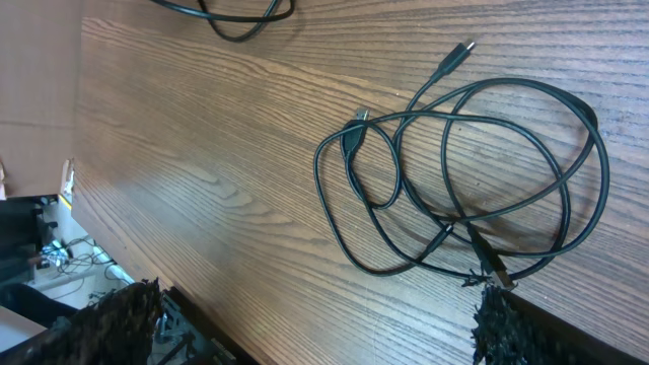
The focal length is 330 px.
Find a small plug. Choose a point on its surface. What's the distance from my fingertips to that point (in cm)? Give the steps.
Where the fingertips would meet: at (321, 301), depth ≈ 9.5 cm
Small plug: at (460, 54), depth ≈ 25.2 cm
Forward = object depth − fingertip depth = 25.2 − 9.5 = 15.7 cm
Right of the fingertips ≈ 10.7 cm
Down from the fingertips ≈ -13.2 cm
Total distance = √(forward² + right² + down²) = √(15.7² + 10.7² + (-13.2)²) = 23.1 cm
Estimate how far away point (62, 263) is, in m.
3.15
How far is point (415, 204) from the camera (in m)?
0.28
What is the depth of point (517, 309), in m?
0.08
